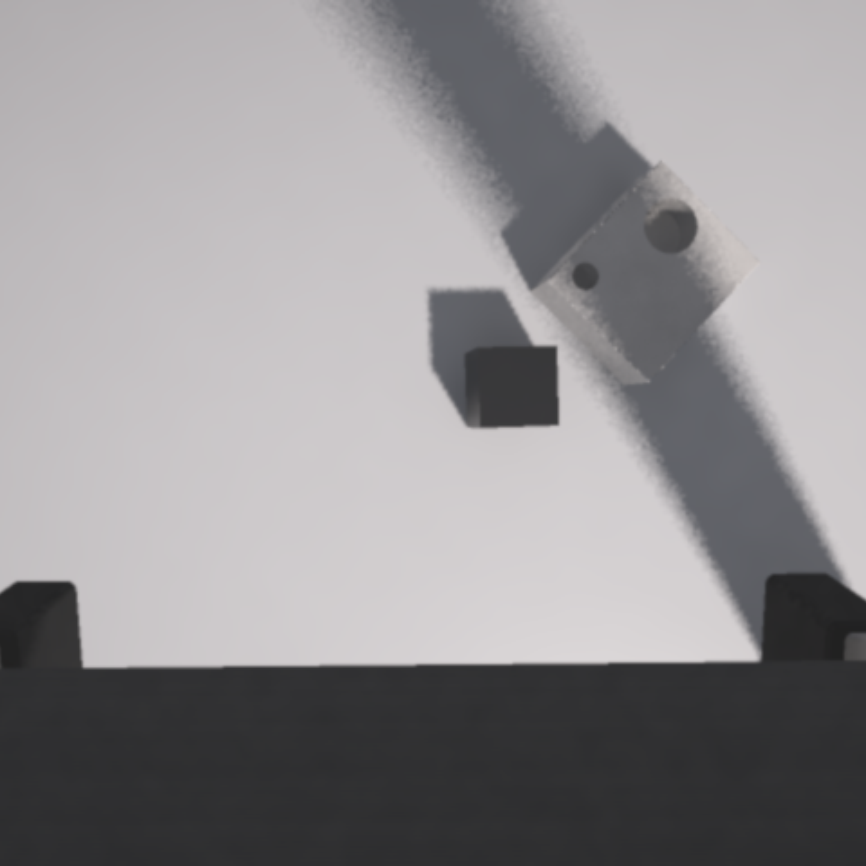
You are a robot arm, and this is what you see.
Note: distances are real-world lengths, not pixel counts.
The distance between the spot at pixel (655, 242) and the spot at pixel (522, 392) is 0.11 m.
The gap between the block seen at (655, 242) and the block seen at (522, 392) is 0.02 m.
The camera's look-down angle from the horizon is 83°.
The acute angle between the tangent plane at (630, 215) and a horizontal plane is 0°.
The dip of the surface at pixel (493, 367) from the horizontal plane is 0°.
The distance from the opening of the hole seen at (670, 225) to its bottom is 0.02 m.
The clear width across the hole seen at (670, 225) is 0.03 m.
